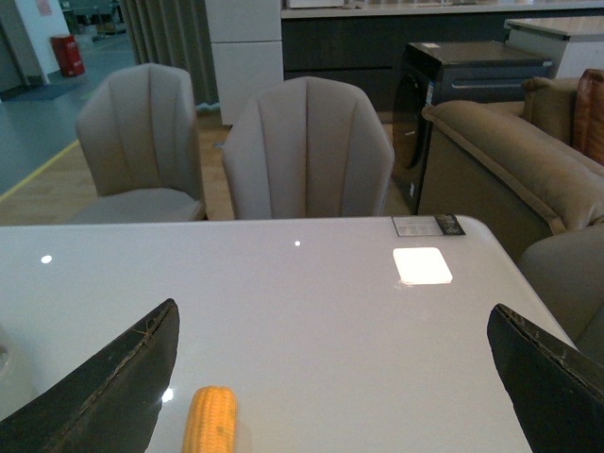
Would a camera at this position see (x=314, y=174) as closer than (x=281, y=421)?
No

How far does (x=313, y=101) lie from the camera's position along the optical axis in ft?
3.411

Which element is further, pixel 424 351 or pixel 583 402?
pixel 424 351

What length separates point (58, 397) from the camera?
0.066 m

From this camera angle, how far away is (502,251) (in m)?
0.722

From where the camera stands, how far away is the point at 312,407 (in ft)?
1.475

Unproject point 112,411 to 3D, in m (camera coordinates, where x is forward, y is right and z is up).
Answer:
(0.071, -0.036, -0.034)

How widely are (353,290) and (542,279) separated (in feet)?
1.149

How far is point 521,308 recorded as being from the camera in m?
0.594

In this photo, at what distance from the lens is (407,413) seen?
447 millimetres

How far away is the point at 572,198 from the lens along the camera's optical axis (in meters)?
0.994

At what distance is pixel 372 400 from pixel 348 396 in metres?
0.029

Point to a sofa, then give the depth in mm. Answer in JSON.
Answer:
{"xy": [510, 160], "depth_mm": 1241}

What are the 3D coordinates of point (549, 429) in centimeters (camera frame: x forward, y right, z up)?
(7.9, 5.2, -4.2)

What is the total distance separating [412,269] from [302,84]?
0.625m

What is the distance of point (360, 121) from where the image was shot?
1028 mm

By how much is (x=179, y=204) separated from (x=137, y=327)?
1496 mm

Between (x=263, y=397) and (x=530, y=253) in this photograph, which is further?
(x=530, y=253)
